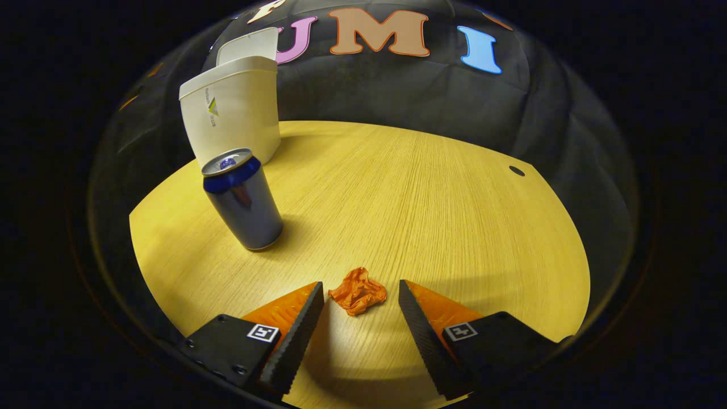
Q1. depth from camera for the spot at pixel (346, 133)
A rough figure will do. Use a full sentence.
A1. The z-distance from the camera to the spot at pixel (346, 133) is 46 centimetres.

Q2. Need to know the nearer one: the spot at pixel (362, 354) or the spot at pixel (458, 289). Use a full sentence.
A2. Between the spot at pixel (362, 354) and the spot at pixel (458, 289), the one closer to the camera is the spot at pixel (362, 354).

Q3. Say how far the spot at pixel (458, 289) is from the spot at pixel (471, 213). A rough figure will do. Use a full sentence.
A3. Going straight from the spot at pixel (458, 289) to the spot at pixel (471, 213) covers 13 centimetres.

